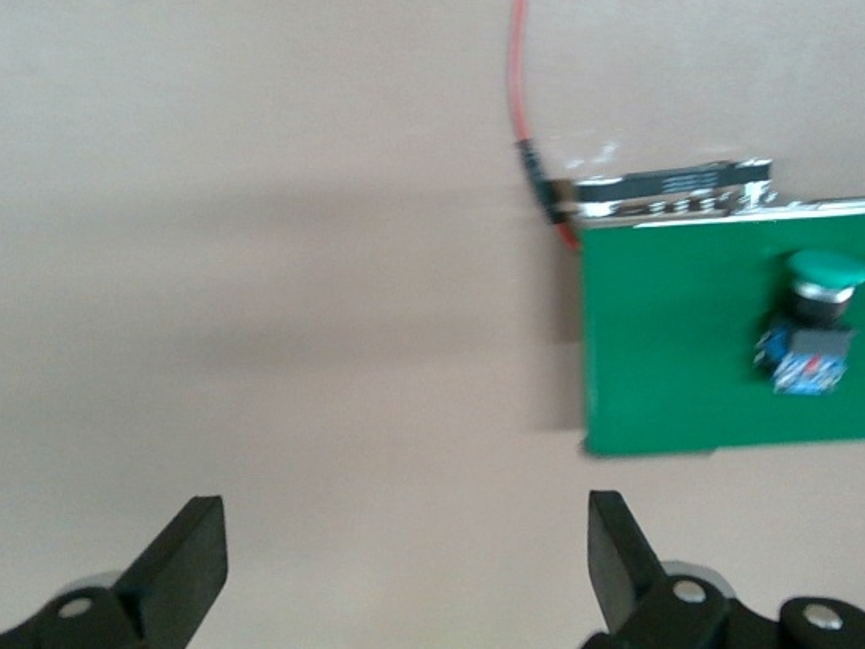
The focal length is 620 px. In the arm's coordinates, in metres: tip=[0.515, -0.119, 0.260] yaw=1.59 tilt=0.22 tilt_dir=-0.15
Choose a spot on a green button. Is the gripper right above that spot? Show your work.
Green button: pixel (827, 268)
Going straight down, the gripper lands at: (448, 245)
Offset right in the image ≈ 0.217 m
Offset up in the image ≈ 0.004 m
Image right, in the arm's axes = (cos(yaw), sin(yaw)) = (cos(1.59), sin(1.59)) = (-0.019, 1.000)
Image up, in the arm's axes = (-sin(yaw), cos(yaw)) = (-1.000, -0.019)
Move = offset right × image right + offset up × image up = 0.217 × (-0.019, 1.000) + 0.004 × (-1.000, -0.019) = (-0.008, 0.217) m
Target = tip + move = (0.515, -0.119) + (-0.008, 0.217) = (0.507, 0.098) m
Length of the move = √((-0.008)² + 0.217²) = 0.217 m
Lined up (within 0.02 m)? 0.217 ≥ 0.02, so no
